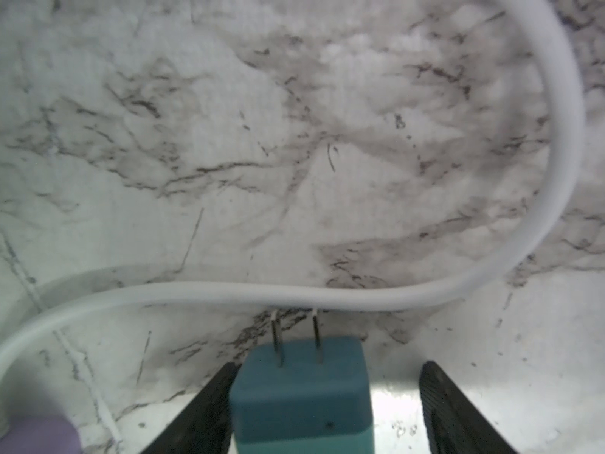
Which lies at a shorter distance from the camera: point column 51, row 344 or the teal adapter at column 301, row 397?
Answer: teal adapter at column 301, row 397
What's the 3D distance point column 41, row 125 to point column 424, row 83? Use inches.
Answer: 4.7
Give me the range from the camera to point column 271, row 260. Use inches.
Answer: 3.4
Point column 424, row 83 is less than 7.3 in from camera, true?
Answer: yes
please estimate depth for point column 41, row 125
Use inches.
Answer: 3.4
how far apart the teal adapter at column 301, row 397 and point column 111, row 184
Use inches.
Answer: 3.3
